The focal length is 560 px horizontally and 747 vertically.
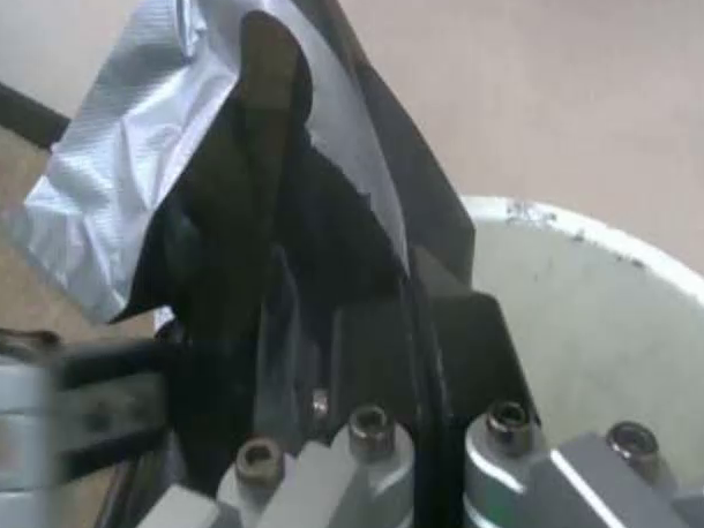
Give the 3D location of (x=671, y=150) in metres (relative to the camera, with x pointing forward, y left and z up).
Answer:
(0.339, -0.195, 0.052)

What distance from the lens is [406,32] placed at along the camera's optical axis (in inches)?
15.40

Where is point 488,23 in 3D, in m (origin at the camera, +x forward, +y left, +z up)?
(0.358, -0.087, 0.115)

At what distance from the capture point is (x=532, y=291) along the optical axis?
27.6cm

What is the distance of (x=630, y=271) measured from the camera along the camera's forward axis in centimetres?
24.3

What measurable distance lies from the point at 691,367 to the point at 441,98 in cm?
21.9

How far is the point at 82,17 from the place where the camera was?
55.8 centimetres

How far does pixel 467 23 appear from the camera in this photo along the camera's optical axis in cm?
36.5

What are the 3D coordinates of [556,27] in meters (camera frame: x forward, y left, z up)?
(0.337, -0.124, 0.107)

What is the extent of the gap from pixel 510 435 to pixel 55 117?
2.355 feet

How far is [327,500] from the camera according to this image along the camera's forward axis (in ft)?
0.257

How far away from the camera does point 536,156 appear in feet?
1.268

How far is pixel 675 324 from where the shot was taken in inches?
9.43

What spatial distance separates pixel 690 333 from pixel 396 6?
0.243 meters

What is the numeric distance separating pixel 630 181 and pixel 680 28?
0.262 feet

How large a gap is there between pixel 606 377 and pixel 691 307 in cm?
6.1

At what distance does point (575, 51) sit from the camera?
339 millimetres
